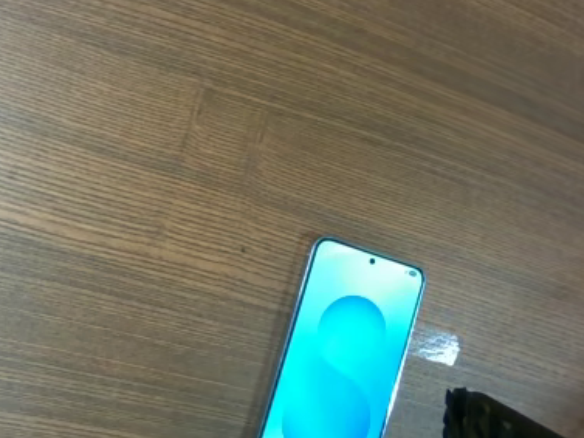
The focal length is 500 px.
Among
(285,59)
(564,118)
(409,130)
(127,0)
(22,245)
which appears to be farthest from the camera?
(564,118)

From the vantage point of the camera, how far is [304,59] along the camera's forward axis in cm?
29.2

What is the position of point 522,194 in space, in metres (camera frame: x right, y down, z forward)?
(0.143, -0.015, 0.340)

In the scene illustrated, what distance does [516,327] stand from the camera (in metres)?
0.333

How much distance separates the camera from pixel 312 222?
0.944 feet

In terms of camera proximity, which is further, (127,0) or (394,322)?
(394,322)

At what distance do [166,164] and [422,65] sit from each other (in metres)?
0.167

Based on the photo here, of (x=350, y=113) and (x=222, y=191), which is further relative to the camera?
(x=350, y=113)

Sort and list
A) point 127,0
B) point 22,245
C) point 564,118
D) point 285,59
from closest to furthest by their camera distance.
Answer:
point 22,245 → point 127,0 → point 285,59 → point 564,118

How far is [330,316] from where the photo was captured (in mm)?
279

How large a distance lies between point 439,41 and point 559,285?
6.84 inches

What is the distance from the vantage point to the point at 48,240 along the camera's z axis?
0.237 meters

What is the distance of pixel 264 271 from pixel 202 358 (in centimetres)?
5.7

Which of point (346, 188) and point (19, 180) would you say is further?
point (346, 188)

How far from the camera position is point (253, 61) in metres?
0.281

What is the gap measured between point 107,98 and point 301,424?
0.663 feet

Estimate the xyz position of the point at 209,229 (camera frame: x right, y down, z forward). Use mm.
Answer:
(-45, 6, 267)

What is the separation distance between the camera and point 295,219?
0.284 metres

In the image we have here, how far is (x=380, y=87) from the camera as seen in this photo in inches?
12.14

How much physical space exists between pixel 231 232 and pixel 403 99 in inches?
5.21

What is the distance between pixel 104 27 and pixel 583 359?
0.356m

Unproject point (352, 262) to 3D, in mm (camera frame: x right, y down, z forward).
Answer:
(32, 24, 285)

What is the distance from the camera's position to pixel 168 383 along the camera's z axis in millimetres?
253
